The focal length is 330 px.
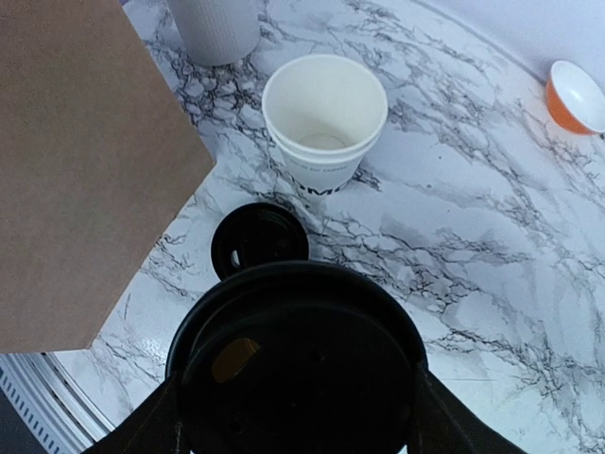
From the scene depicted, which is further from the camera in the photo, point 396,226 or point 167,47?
point 167,47

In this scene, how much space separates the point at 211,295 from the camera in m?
0.10

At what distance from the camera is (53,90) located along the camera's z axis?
0.439 feet

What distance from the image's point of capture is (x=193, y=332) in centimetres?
9.6

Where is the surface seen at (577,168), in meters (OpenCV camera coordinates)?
(0.392, -0.077, 0.330)

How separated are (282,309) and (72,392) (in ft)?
1.20

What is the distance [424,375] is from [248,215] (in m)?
0.24

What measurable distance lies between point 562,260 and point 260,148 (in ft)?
1.26

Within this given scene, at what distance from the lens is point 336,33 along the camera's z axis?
39.3cm

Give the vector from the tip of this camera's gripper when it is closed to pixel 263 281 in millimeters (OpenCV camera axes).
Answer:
(-11, -35, 3)

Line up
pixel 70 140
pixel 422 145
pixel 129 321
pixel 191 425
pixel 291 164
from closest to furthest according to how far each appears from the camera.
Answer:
pixel 191 425, pixel 70 140, pixel 291 164, pixel 129 321, pixel 422 145

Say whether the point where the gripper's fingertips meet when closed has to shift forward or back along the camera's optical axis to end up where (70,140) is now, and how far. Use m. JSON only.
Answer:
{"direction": "forward", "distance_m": 0.071}

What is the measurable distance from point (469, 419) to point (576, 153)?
1.557 ft

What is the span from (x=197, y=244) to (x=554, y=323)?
1.352 ft

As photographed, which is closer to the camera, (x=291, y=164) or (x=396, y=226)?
(x=291, y=164)

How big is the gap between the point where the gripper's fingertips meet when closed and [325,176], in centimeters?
18.7

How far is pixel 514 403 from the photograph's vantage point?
0.26 m

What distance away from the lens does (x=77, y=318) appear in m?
0.26

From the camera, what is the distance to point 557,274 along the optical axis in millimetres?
296

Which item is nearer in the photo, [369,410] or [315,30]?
[369,410]

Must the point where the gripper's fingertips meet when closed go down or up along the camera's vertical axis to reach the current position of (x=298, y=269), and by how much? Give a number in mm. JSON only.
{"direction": "up", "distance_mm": 38}

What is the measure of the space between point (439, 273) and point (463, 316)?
5.2 cm

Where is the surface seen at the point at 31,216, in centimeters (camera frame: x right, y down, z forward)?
(-17.1, -0.5, 16.5)

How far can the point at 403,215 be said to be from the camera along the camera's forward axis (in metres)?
0.32

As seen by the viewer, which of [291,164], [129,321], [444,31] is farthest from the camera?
[444,31]

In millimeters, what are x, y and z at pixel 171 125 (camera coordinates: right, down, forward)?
(-101, -81, 246)

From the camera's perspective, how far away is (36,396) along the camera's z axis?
279 mm
